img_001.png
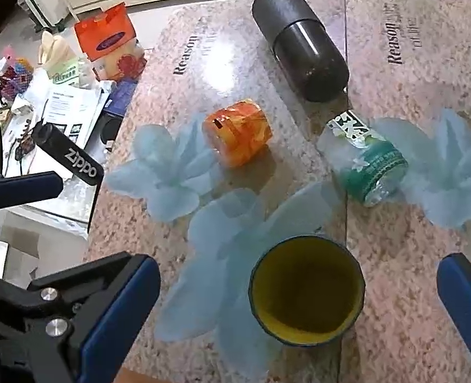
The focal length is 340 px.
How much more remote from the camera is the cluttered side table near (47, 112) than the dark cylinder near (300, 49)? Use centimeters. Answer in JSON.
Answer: {"estimate_cm": 57.6}
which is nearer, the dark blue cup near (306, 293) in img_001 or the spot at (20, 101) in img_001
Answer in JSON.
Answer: {"estimate": "dark blue cup near (306, 293) in img_001"}
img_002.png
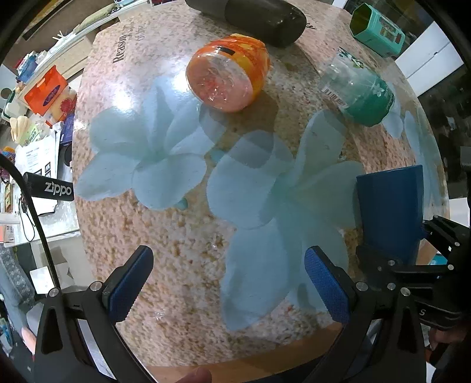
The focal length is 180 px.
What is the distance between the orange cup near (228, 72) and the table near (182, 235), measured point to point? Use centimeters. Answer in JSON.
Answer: {"estimate_cm": 13.7}
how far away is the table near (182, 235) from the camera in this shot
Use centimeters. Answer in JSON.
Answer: {"estimate_cm": 15.1}
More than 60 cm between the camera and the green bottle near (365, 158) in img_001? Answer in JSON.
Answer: {"estimate": false}
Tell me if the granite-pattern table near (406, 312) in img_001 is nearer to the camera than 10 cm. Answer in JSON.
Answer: {"estimate": false}
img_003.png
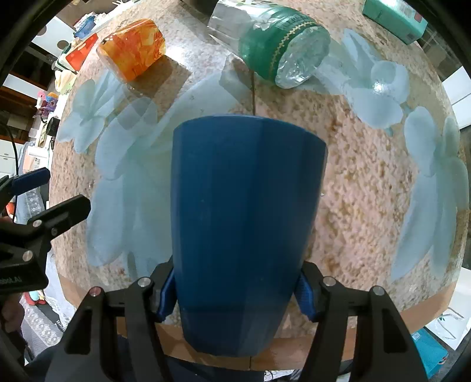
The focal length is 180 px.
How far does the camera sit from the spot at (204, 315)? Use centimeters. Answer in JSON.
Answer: {"estimate_cm": 6.7}
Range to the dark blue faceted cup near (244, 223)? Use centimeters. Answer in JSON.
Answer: {"estimate_cm": 5.7}
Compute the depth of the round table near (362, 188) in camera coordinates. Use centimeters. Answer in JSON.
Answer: {"estimate_cm": 11.5}
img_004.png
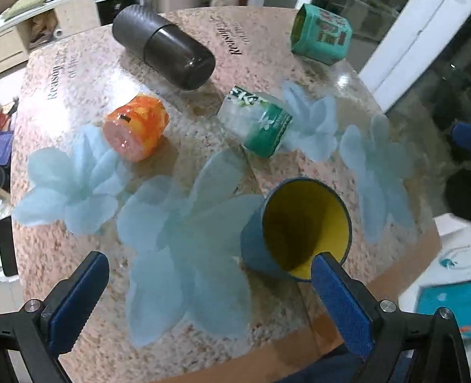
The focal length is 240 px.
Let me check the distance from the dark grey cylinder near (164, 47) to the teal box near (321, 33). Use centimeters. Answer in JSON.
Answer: {"estimate_cm": 26.8}
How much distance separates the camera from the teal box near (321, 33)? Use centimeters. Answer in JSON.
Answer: {"estimate_cm": 33.6}
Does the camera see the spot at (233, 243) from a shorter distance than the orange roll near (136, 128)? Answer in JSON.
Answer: {"estimate": false}
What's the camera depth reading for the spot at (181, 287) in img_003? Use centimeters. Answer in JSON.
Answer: {"estimate_cm": 7.1}
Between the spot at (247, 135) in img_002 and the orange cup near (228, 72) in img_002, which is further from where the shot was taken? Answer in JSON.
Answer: {"estimate": "spot at (247, 135) in img_002"}
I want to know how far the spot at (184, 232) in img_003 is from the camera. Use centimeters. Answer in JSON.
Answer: {"estimate_cm": 6.5}
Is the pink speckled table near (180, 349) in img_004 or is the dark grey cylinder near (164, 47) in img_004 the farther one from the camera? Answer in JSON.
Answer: {"estimate": "dark grey cylinder"}
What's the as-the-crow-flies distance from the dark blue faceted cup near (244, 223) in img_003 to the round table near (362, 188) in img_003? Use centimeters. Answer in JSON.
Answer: {"estimate_cm": 11.1}
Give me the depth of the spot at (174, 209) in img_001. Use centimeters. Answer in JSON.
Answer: {"estimate_cm": 39.5}
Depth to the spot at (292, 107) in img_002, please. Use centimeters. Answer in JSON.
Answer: {"estimate_cm": 16.6}
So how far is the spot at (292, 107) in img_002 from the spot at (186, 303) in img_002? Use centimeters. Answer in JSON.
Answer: {"estimate_cm": 22.2}
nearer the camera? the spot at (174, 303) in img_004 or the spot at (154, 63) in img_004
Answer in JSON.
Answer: {"estimate": "spot at (174, 303) in img_004"}
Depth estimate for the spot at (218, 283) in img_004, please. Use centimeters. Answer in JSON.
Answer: {"estimate_cm": 24.7}
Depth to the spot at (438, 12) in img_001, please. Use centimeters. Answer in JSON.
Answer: {"estimate_cm": 39.7}
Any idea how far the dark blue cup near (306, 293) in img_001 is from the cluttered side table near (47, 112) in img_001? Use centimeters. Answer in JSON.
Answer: {"estimate_cm": 99.2}
